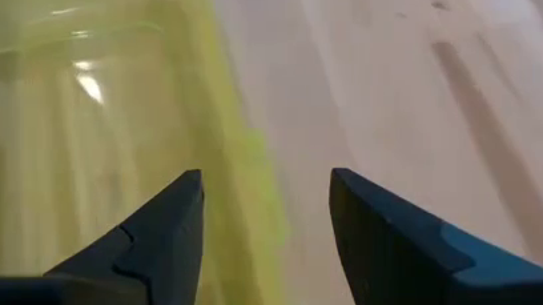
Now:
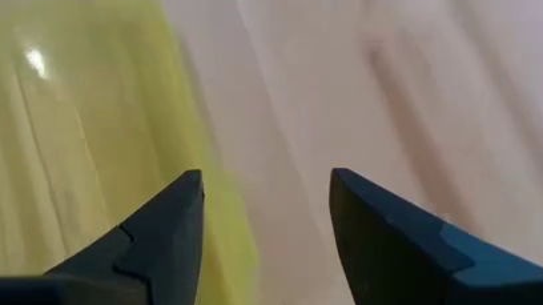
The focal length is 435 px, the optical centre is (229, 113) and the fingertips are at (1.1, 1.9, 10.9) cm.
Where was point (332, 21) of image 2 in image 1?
[398, 20]
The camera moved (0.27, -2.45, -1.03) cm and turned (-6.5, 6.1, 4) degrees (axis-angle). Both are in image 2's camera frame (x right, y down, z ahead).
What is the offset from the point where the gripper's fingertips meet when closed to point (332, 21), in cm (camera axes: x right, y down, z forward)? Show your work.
In image 1: (398, 20)
Lens distortion: small
With the camera's turn undone = (398, 20) rotated by (6.5, -6.1, -4) degrees = (343, -39)
Parallax in y = -39 - 21 = -60 px
Pixels from centre = -39 - 113 = -152 px
Depth = (focal length × move down - pixels from centre × move ahead) / parallax = (435 × (-2.45) - (-152) × (-1.03)) / (-60) = (-1065.75 - 156.56) / (-60) = -1222.31 / (-60) = 20.4 cm
Right of the camera = (x - centre x) × depth / focal length = (332 - 229) × 20.4 / 435 = 4.8 cm
Down from the camera = (y - centre y) × depth / focal length = (21 - 113) × 20.4 / 435 = -4.3 cm
Offset = (right, down, depth) - fingertips = (4.8, -4.3, 20.4) - (1.1, 1.9, 10.9) = (3.7, -6.2, 9.5) cm
Between the fingers? no
